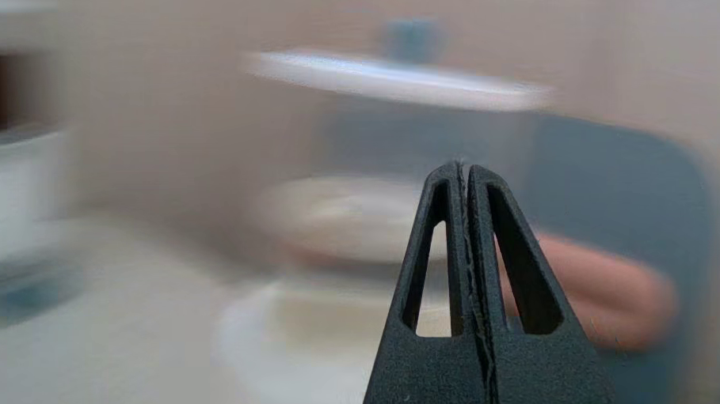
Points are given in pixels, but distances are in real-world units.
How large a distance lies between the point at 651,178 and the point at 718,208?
138mm

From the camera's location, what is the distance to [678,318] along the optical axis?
1053 mm

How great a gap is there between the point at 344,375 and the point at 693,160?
0.945 m

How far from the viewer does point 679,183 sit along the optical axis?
0.999m

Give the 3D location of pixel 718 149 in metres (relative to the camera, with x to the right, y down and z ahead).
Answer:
(0.709, -0.104, 0.953)

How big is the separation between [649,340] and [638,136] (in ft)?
1.490

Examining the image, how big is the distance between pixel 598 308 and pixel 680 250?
222 mm

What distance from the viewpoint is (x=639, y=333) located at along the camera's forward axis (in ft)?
3.589

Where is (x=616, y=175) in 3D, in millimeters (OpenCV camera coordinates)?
(554, -56, 1066)

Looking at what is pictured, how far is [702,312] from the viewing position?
40.51 inches

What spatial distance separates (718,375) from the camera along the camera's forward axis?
3.385 ft

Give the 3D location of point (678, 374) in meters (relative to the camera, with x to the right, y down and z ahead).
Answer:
(0.709, 0.385, 1.081)

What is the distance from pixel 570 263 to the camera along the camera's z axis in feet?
3.798

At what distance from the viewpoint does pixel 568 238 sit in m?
1.156

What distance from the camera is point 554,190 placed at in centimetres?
113.3

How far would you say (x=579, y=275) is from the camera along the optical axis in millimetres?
1150
